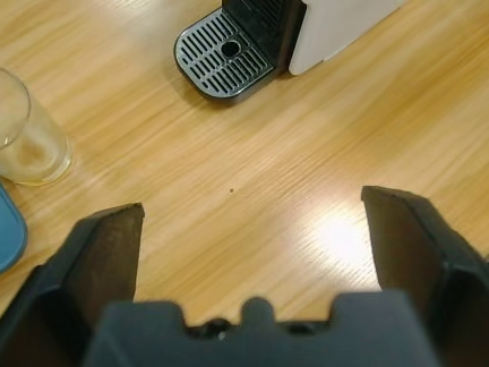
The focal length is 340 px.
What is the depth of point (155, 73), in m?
0.34
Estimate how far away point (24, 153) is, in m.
0.26
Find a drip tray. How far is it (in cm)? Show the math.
Position in the image: (221, 60)
Endpoints: (191, 26), (248, 92)
Apparent size = √((248 − 191)² + (92 − 26)²) = 87 px
Physical size ≈ 8.6 cm
Distance from the camera = focal length × physical size ÷ apparent size = 340 × 8.6 ÷ 87 = 33.6 cm
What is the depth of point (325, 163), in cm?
34.5
